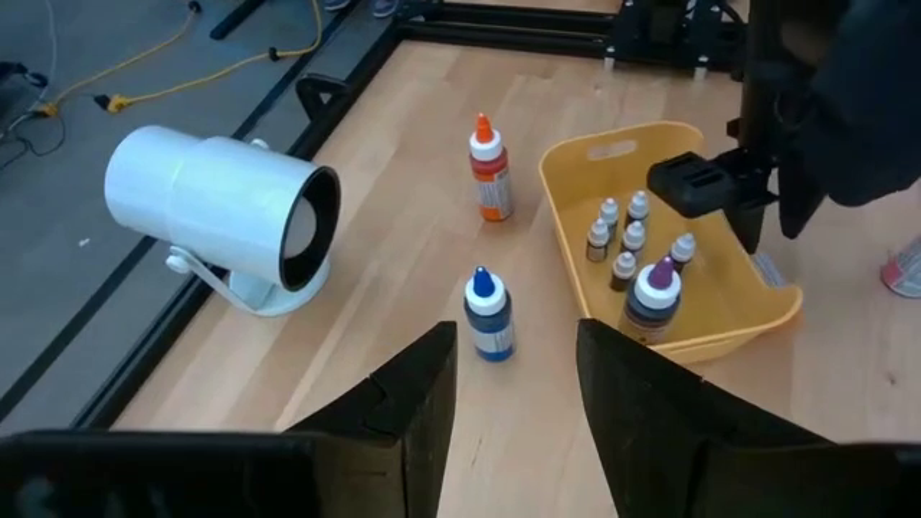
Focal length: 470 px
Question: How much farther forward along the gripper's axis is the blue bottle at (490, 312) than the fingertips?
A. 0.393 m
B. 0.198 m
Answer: B

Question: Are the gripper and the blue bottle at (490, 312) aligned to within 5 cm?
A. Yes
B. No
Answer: B

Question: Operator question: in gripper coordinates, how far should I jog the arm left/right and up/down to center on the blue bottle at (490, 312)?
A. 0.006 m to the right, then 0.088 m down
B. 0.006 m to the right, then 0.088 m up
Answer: A

